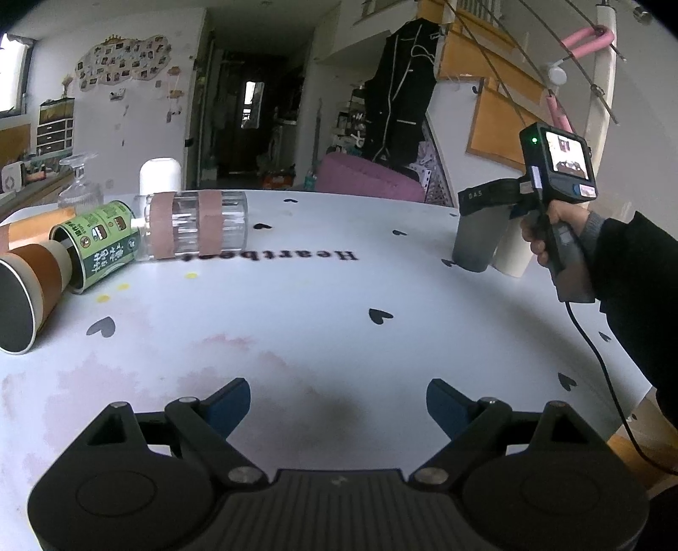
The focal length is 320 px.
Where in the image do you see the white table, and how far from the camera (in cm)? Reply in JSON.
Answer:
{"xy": [318, 322], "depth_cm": 27.2}

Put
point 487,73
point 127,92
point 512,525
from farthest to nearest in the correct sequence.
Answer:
point 127,92 > point 487,73 > point 512,525

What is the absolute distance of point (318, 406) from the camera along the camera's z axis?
19.6cm

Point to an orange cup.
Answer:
(26,297)

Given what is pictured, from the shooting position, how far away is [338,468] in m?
0.161

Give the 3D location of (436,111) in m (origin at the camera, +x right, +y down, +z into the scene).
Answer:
(0.334, -0.671, 0.888)

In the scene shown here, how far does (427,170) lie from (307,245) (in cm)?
79.5

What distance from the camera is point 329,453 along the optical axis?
0.168m

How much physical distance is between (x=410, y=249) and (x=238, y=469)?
1.459 ft

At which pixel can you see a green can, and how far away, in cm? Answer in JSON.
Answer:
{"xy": [102, 246], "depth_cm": 23.1}

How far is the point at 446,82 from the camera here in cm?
80.3

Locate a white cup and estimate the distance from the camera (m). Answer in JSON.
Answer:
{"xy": [511, 254], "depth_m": 0.442}

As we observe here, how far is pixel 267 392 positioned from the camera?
7.80 inches

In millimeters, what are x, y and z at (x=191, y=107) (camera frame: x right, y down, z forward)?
(-1265, -1739, 2114)

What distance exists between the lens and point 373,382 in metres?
0.223

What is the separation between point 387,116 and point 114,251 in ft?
3.856

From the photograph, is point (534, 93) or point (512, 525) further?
point (534, 93)

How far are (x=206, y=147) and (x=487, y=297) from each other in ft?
13.811

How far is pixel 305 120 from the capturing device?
8.130ft

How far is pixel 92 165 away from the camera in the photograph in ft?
6.370

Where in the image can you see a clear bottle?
(195, 225)

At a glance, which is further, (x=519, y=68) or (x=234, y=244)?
(x=519, y=68)
